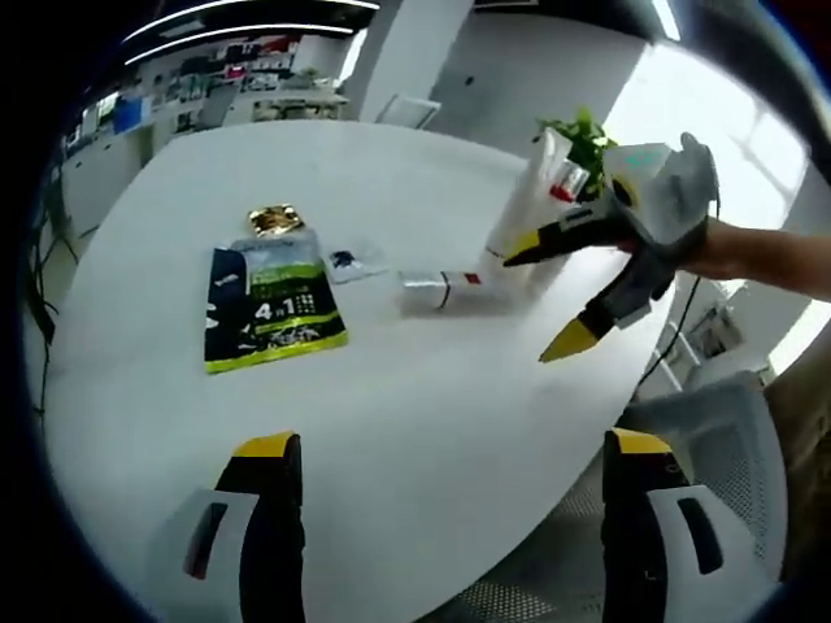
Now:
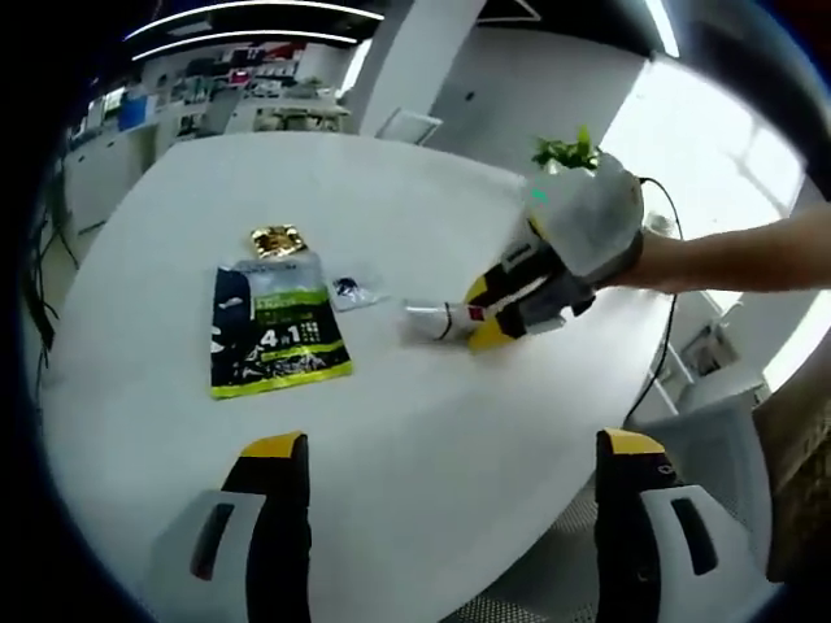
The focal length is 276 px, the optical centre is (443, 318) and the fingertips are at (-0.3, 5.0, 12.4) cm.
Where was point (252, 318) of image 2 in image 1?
[247, 293]
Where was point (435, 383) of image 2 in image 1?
[434, 354]
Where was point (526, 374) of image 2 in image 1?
[528, 348]
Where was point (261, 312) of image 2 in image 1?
[257, 286]
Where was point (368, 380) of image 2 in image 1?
[364, 350]
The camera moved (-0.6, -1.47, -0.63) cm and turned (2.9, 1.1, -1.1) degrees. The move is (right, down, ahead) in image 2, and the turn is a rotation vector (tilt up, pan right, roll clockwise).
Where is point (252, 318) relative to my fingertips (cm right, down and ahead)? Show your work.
Same point in image 1: (247, 293)
Lens distortion: too large to triangulate
Depth ≈ 19.5 cm
Right of the camera ≈ -16.5 cm
Down from the camera ≈ 0.0 cm
Offset = (right, down, depth) − fingertips = (-16.5, 0.0, 19.5) − (-0.3, 5.0, 12.4) = (-16.2, -5.0, 7.1) cm
If I closed now, would that point be between the fingertips? no
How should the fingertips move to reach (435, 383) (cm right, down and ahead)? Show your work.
Same point in image 1: (434, 354)
Lens distortion: too large to triangulate
Depth ≈ 22.8 cm
Right of the camera = (x − centre x) × depth / focal length = (435 − 443) × 22.8 / 276 = -0.7 cm
Down from the camera = (y − centre y) × depth / focal length = (383 − 318) × 22.8 / 276 = 5.4 cm
Offset = (right, down, depth) − fingertips = (-0.7, 5.4, 22.8) − (-0.3, 5.0, 12.4) = (-0.4, 0.4, 10.4) cm
If I closed now, would that point be between the fingertips? no
